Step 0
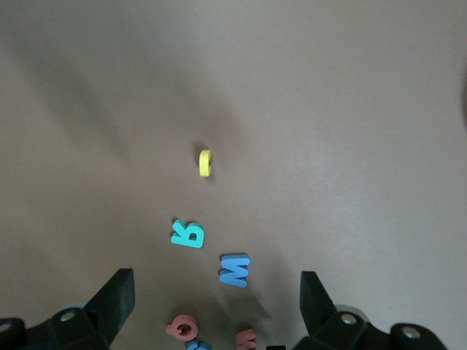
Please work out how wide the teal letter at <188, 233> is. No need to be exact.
Something like 3 centimeters.
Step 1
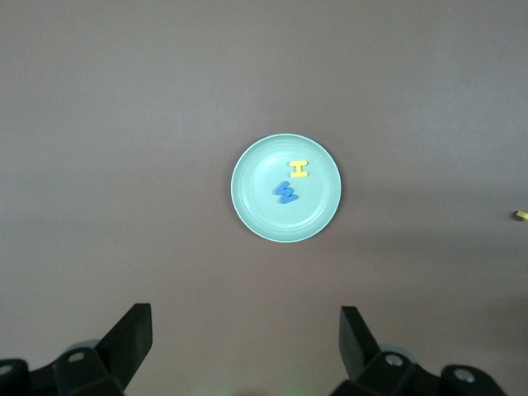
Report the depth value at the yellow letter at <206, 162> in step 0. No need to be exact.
Depth: 26 centimeters.
